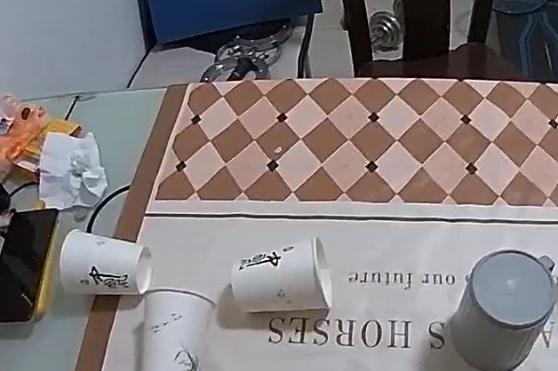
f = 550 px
Would the grey ribbed mug have to move rightward in the picture to reach its centre?
A: no
B: yes
A: no
If a tool sweeps the white paper cup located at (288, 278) leftward in the camera image, does the white paper cup get closer to the grey ribbed mug?
A: no
B: yes
A: no
